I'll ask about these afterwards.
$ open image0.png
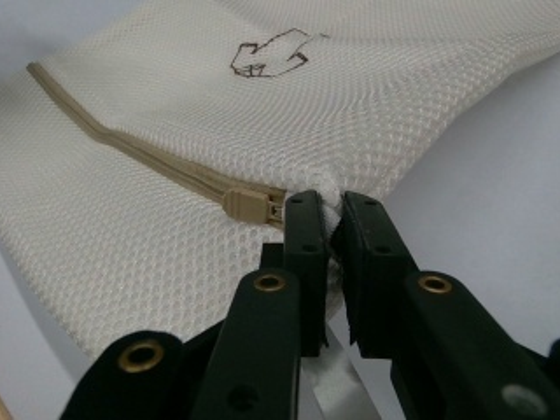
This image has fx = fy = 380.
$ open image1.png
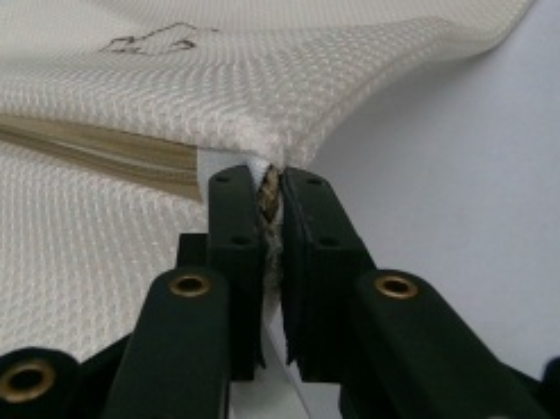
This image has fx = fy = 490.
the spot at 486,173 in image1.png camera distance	20.2 cm
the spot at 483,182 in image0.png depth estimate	17.5 cm
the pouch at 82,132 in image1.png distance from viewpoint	16.3 cm
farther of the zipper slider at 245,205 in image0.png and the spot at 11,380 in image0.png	the spot at 11,380 in image0.png
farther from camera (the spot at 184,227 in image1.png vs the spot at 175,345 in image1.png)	the spot at 184,227 in image1.png
